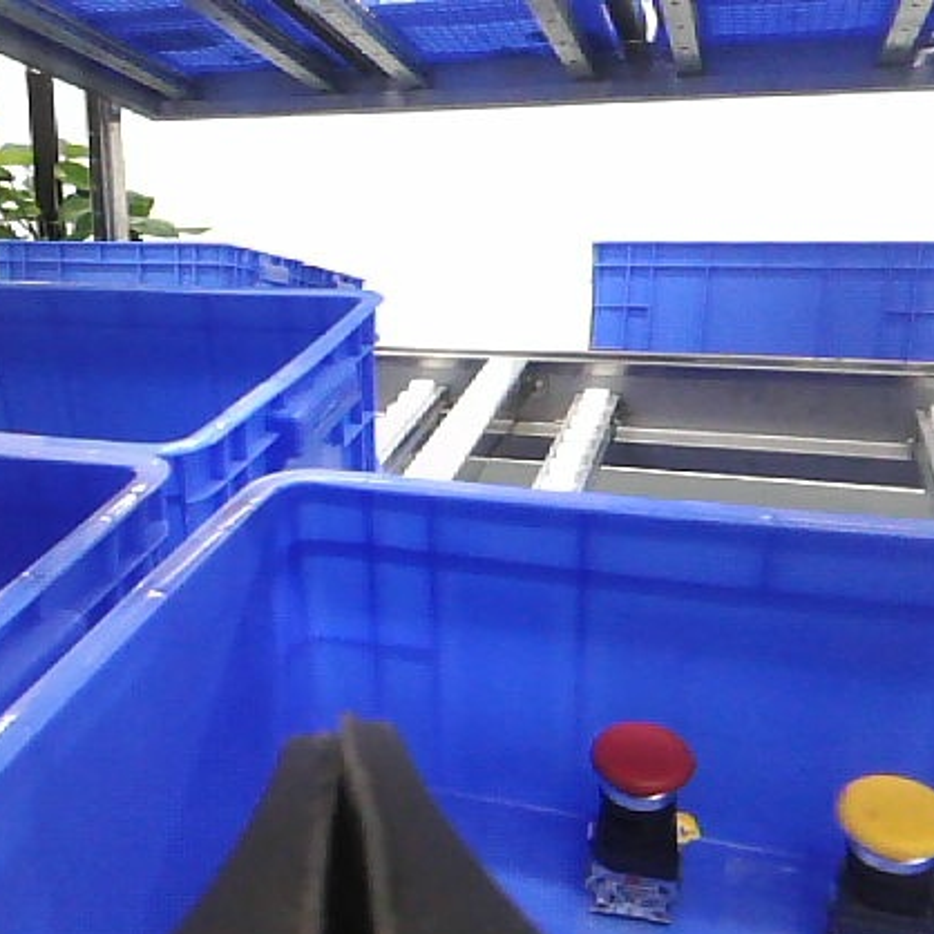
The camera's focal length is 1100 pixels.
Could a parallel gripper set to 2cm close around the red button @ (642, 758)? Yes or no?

No

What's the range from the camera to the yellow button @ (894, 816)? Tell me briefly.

Looks like 39.1cm.

